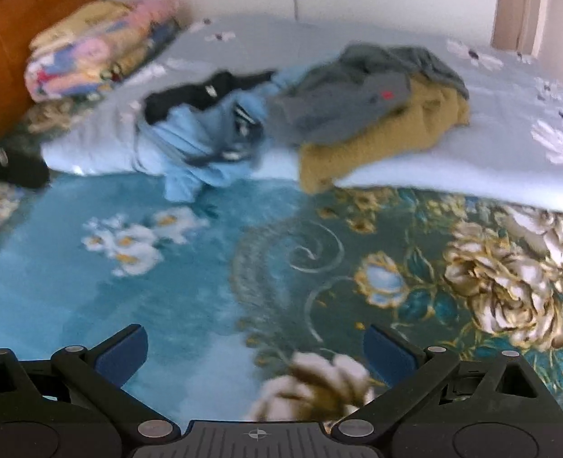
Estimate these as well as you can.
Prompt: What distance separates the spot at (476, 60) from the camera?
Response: 943 mm

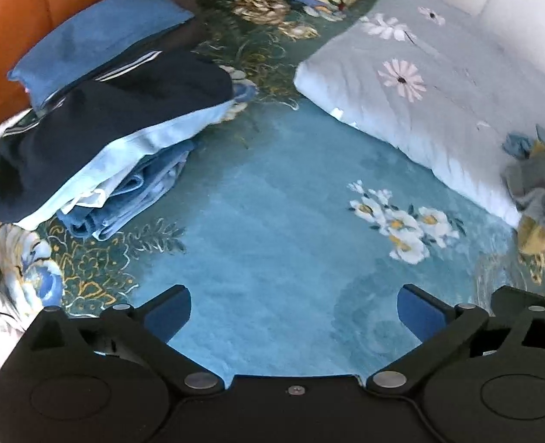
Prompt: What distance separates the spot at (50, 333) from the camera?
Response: 76 mm

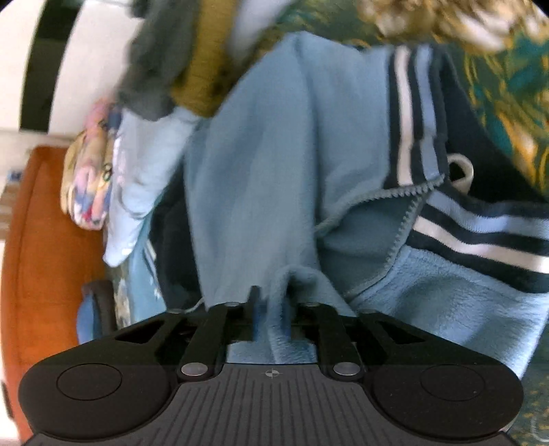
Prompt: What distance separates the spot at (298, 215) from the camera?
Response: 162 mm

